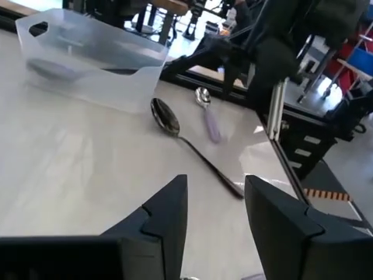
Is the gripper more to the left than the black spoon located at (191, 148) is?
no

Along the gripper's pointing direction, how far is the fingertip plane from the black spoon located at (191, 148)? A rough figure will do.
~26 centimetres

